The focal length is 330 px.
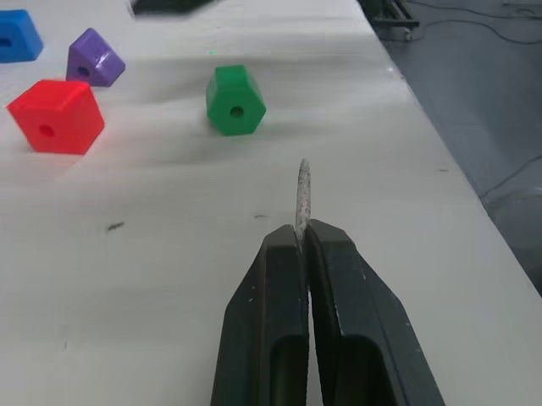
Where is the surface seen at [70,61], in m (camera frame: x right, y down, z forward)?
(-0.131, -0.092, 0.216)

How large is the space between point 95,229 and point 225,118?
0.09 meters

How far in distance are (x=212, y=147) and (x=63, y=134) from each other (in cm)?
7.6

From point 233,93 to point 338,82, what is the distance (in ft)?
0.31

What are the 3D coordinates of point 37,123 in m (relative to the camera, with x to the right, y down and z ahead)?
(-0.117, -0.039, 0.165)

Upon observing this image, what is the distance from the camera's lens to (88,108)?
0.18 m

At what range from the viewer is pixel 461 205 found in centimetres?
15.3

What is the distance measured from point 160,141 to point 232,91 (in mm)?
50

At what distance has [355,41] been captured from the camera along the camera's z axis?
28.4cm

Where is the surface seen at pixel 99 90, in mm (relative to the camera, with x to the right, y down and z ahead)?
(-117, -75, 225)

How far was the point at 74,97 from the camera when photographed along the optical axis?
16.6 centimetres

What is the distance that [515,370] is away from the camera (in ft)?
0.34

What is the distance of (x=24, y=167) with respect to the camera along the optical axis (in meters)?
0.17

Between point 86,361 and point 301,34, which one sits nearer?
point 86,361

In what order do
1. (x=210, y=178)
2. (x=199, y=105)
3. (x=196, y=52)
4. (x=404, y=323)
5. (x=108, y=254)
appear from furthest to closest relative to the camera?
1. (x=196, y=52)
2. (x=199, y=105)
3. (x=210, y=178)
4. (x=108, y=254)
5. (x=404, y=323)

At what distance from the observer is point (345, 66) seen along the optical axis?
251 millimetres

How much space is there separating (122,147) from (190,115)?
0.04 m

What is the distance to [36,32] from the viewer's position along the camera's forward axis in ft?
0.87

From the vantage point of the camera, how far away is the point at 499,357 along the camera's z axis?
4.24 inches

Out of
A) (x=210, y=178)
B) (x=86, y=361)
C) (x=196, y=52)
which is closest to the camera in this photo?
(x=86, y=361)

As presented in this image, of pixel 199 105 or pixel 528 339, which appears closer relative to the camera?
pixel 528 339

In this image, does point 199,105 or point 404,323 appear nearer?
point 404,323
